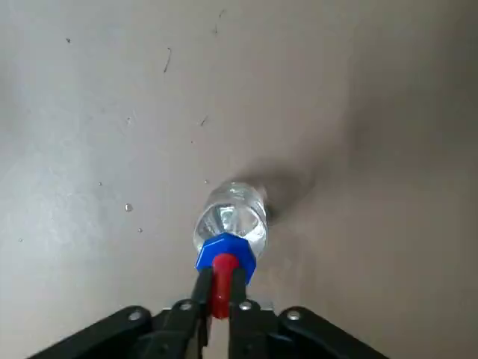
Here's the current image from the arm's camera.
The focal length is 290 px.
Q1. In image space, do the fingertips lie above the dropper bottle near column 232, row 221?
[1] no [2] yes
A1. [1] no

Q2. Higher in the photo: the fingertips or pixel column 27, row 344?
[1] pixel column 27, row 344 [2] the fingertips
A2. [2] the fingertips

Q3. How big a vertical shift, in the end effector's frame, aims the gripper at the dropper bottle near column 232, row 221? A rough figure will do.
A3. 0.02 metres up.

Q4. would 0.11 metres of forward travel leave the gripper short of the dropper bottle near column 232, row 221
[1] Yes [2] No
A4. [2] No

